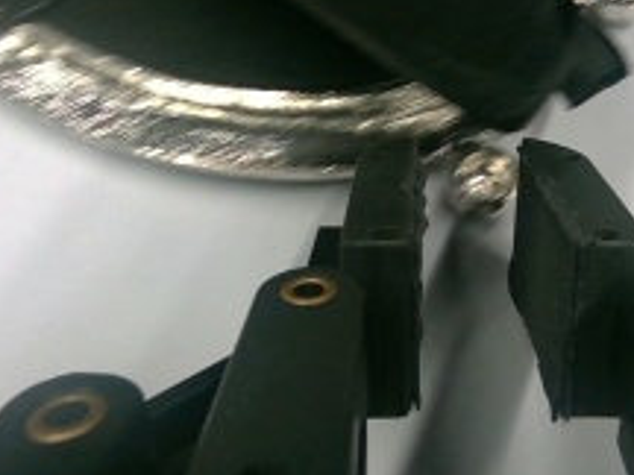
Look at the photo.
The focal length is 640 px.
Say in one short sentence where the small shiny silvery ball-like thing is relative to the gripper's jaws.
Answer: It appears between the tips of the two gripper jaws.
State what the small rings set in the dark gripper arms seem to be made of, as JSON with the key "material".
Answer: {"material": "brass-coloured metal"}
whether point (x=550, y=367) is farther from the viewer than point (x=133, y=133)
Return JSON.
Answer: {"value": false}
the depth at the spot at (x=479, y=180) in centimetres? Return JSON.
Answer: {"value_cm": 10}
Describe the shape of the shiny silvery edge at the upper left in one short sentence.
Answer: It is a broad, curved band, like an arc.
